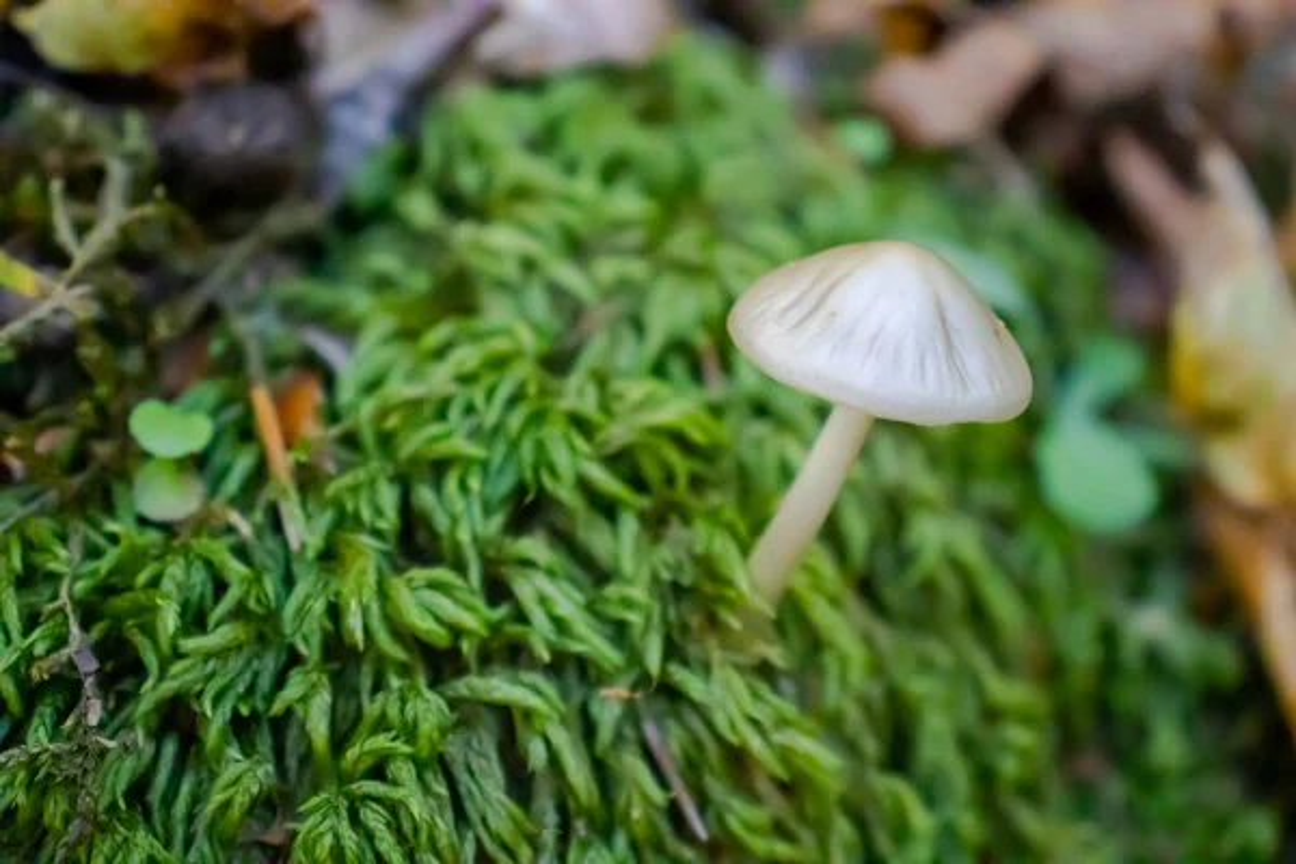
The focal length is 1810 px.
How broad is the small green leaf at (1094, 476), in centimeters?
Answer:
1.0 centimeters
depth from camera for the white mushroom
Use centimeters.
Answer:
13.3 centimeters
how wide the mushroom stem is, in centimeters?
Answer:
0.4 centimeters
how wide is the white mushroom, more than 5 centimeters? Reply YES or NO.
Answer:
NO
